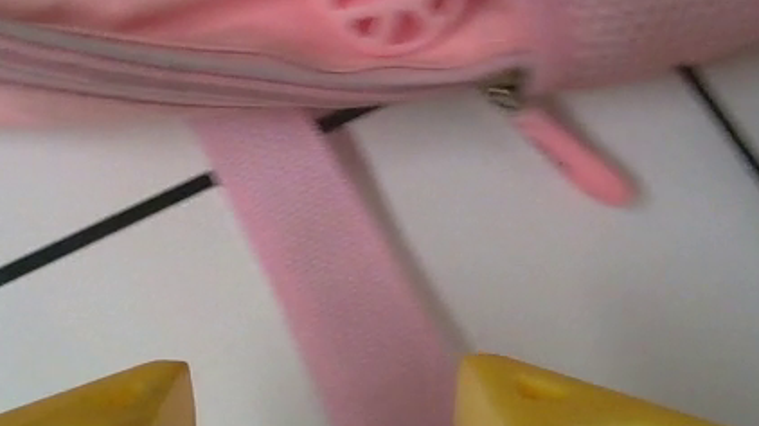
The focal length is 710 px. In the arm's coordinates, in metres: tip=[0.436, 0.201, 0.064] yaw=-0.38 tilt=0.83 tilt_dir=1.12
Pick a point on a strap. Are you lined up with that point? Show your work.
Strap: at (380, 358)
Spot straight below the gripper: (301, 399)
Error right in the picture: about 0.015 m
Error up in the picture: about 0.007 m
Picture right, in the arm's axes = (cos(yaw), sin(yaw)) = (cos(-0.38), sin(-0.38)) = (0.929, -0.371)
Picture up, in the arm's axes = (-sin(yaw), cos(yaw)) = (0.371, 0.929)
Move = error right * picture right + error up * picture up = 0.015 * (0.929, -0.371) + 0.007 * (0.371, 0.929) = (0.017, 0.001) m
Target = tip + move = (0.436, 0.201) + (0.017, 0.001) = (0.453, 0.202) m
Distance to move = sqrt(0.017^2 + 0.001^2) = 0.017 m
Lined up (within 0.02 m)? 0.017 < 0.02, so yes
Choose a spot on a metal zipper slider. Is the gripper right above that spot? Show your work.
Metal zipper slider: at (590, 171)
Spot straight below the gripper: (301, 399)
Error right in the picture: about 0.062 m
Error up in the picture: about 0.044 m
Picture right, in the arm's axes = (cos(yaw), sin(yaw)) = (cos(-0.38), sin(-0.38)) = (0.929, -0.371)
Picture up, in the arm's axes = (-sin(yaw), cos(yaw)) = (0.371, 0.929)
Move = error right * picture right + error up * picture up = 0.062 * (0.929, -0.371) + 0.044 * (0.371, 0.929) = (0.074, 0.018) m
Target = tip + move = (0.436, 0.201) + (0.074, 0.018) = (0.510, 0.219) m
Distance to move = sqrt(0.074^2 + 0.018^2) = 0.076 m
Lined up (within 0.02 m)? 0.076 >= 0.02, so no
